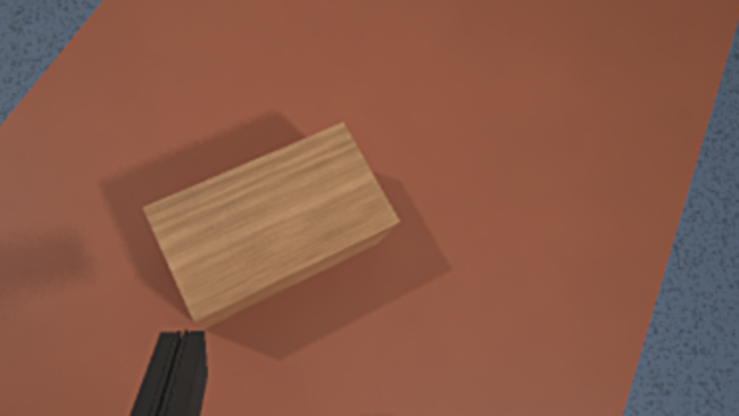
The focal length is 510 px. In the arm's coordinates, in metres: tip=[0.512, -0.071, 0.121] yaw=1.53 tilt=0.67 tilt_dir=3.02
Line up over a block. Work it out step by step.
Block: at (270, 224)
Spot straight below the gripper: (205, 359)
Offset right in the image ≈ 0.022 m
Offset up in the image ≈ 0.042 m
Image right, in the arm's axes = (cos(yaw), sin(yaw)) = (cos(1.53), sin(1.53)) = (0.041, 0.999)
Image up, in the arm's axes = (-sin(yaw), cos(yaw)) = (-0.999, 0.041)
Move = offset right × image right + offset up × image up = 0.022 × (0.041, 0.999) + 0.042 × (-0.999, 0.041) = (-0.041, 0.024) m
Target = tip + move = (0.512, -0.071) + (-0.041, 0.024) = (0.471, -0.047) m
Length of the move = √((-0.041)² + 0.024²) = 0.048 m
Already lined up (within 0.02 m)? 0.048 ≥ 0.02, so no
